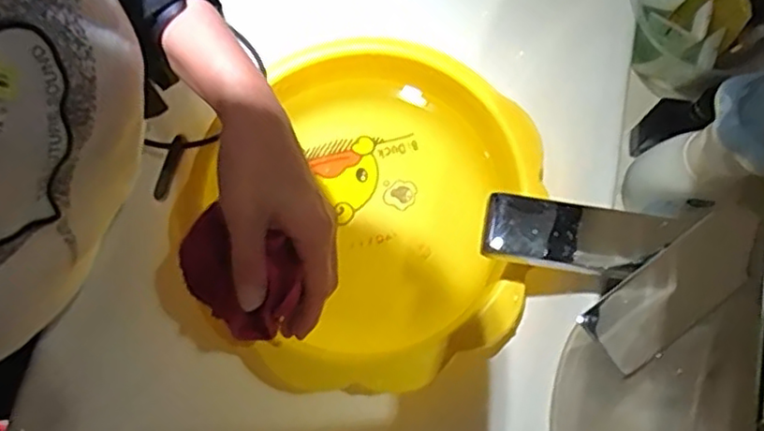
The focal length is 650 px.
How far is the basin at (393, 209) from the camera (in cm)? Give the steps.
Endpoints: (396, 42), (396, 393)
Real span ≈ 30.0 cm
Span in the image = 393 - 42 = 351 px
Depth = focal length × real span / span in the image = 650 × 30.0 / 351 = 55.6 cm
